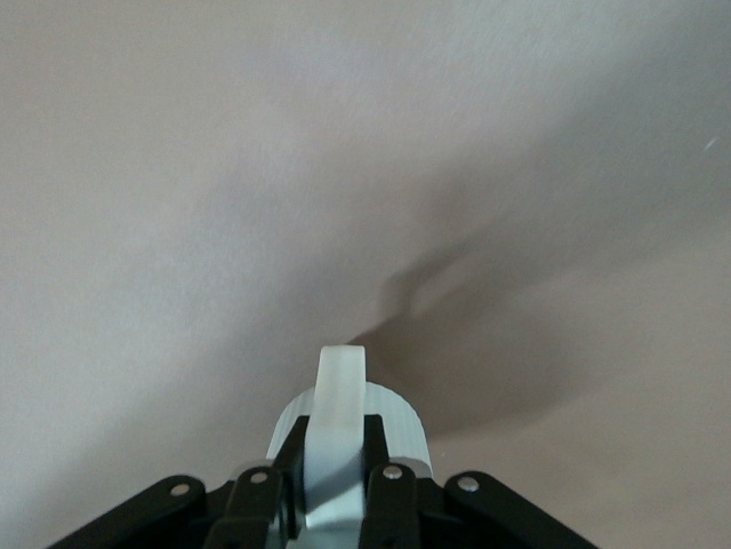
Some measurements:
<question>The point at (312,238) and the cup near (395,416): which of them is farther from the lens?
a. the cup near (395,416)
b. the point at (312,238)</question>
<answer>b</answer>
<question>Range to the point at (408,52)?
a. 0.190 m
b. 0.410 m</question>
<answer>a</answer>
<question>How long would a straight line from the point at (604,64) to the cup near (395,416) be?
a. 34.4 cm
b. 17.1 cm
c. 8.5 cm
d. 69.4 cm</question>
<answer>b</answer>
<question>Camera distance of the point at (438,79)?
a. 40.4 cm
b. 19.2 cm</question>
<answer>b</answer>
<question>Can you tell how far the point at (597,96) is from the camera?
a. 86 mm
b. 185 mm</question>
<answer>b</answer>
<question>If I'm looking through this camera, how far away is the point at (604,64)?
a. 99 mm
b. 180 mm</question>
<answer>b</answer>
